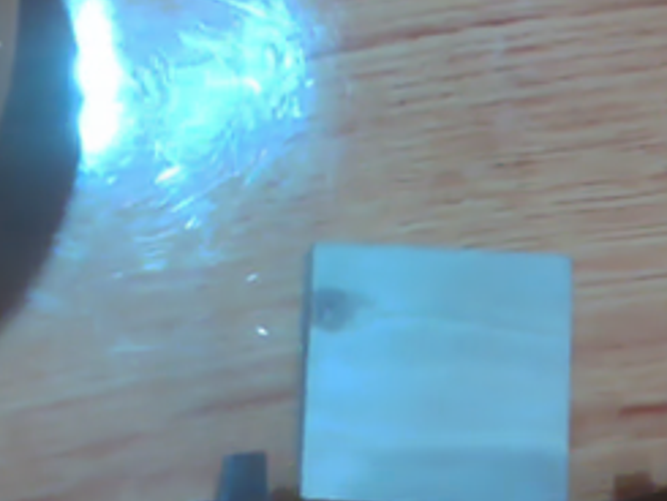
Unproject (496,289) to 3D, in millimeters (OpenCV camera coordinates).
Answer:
(31, 7, 240)

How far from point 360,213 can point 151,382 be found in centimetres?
6.2

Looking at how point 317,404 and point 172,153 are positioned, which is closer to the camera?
point 317,404

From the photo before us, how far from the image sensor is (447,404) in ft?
0.781

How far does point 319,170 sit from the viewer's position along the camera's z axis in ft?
0.941

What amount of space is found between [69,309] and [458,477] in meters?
0.100

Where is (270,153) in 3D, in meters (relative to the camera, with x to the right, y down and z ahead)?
(-0.015, -0.023, 0.286)

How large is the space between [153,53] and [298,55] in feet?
0.112

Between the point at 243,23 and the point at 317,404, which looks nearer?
the point at 317,404

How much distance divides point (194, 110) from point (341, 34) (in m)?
0.039

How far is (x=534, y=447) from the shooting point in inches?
9.41

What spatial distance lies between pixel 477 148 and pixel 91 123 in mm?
91

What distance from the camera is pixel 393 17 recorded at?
290 millimetres

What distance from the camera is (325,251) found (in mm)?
238

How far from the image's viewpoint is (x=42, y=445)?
28.0 cm

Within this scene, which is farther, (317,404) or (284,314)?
(284,314)

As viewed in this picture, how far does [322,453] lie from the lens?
23.5cm

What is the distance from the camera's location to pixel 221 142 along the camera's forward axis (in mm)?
286

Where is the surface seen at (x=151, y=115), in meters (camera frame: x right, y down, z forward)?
(-0.043, -0.032, 0.285)

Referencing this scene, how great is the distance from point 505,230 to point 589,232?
20mm

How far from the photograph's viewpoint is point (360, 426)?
23.6cm
